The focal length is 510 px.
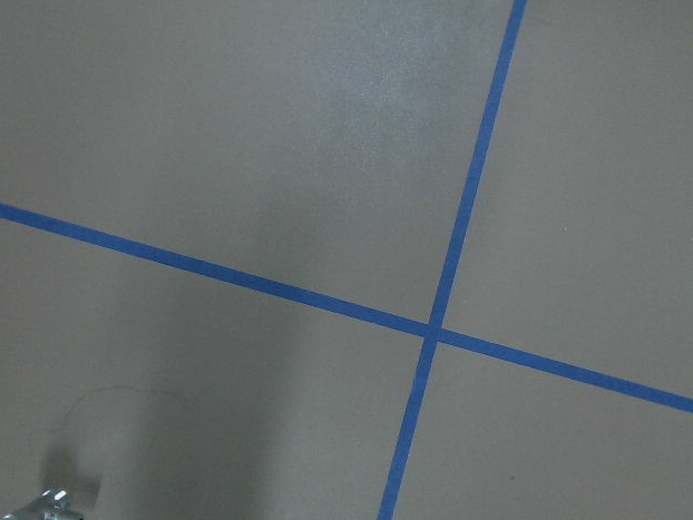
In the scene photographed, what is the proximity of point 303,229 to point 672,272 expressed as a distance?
286mm

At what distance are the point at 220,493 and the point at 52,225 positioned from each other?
0.224 meters

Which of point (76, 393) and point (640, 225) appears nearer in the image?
point (76, 393)

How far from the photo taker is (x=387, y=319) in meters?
0.378

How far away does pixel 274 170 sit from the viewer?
0.383 meters

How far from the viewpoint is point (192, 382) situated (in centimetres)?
36.3

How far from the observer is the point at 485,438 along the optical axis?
0.374 metres

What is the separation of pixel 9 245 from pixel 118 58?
0.158 m

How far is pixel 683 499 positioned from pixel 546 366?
0.465 feet

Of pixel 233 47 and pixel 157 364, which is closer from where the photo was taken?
pixel 157 364

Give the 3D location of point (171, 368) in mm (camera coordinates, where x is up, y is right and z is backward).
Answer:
(-76, -124, -363)

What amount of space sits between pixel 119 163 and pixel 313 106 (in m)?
0.149

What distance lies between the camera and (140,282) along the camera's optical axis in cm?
36.7

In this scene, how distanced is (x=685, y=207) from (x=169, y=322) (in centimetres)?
40.4

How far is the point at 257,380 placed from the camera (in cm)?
36.6

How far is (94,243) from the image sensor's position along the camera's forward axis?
1.206 feet

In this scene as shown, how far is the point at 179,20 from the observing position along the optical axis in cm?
39.0

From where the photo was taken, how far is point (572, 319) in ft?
1.273

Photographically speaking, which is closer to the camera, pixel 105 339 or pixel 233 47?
pixel 105 339

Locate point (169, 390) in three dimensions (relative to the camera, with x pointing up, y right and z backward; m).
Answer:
(-0.092, -0.124, -0.361)

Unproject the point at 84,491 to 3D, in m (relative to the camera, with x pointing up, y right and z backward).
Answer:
(-0.158, -0.179, -0.350)
